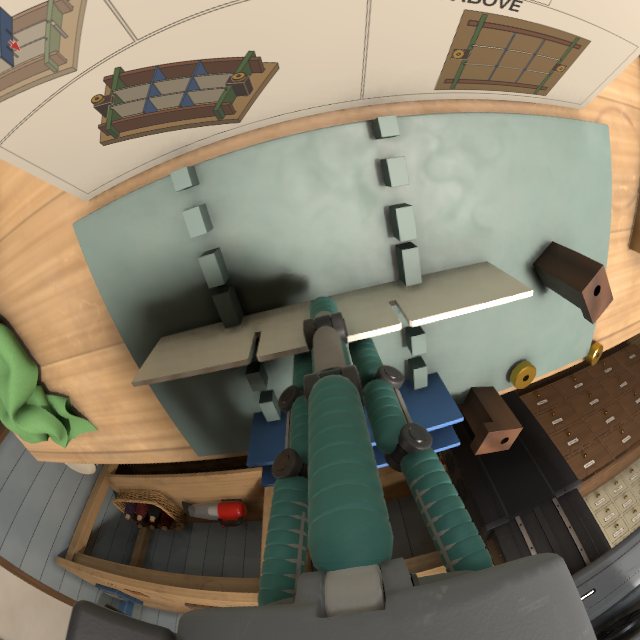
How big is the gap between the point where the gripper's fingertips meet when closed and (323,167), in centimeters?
11.3

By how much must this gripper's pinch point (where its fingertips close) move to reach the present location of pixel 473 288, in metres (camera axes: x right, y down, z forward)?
(0.093, -0.036, 0.007)

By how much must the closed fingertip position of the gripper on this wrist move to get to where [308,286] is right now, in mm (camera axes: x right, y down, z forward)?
(-15, -40, 43)

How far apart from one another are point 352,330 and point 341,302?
0.039 metres

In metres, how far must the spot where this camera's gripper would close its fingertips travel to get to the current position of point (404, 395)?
0.108

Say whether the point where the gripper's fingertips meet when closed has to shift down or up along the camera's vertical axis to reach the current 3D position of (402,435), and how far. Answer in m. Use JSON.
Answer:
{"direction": "down", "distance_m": 0.030}

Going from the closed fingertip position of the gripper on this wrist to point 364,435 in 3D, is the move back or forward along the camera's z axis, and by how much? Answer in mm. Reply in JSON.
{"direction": "back", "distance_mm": 106}

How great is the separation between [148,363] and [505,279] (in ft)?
0.839

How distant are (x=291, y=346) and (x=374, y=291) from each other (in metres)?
0.075

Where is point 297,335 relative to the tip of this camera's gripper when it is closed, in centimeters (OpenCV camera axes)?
(-2.0, -0.7, 0.7)

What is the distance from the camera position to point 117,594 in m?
0.782

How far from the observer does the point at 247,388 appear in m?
0.257

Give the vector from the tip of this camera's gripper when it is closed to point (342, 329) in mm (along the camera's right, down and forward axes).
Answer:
(3, -12, -44)

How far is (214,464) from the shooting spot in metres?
1.585

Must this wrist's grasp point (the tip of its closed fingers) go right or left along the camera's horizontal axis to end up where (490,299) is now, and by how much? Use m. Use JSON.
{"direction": "right", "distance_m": 0.096}

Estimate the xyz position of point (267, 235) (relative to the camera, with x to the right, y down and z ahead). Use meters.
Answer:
(-0.035, -0.057, 0.199)

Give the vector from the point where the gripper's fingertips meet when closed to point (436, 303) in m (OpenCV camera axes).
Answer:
(0.064, -0.026, 0.002)

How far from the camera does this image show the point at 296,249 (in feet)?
0.672

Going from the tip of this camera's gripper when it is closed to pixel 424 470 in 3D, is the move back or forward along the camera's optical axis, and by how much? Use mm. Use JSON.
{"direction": "back", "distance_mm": 73}

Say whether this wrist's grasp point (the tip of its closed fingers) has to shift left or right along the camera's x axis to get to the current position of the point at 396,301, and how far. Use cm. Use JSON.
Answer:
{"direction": "right", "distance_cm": 4.2}
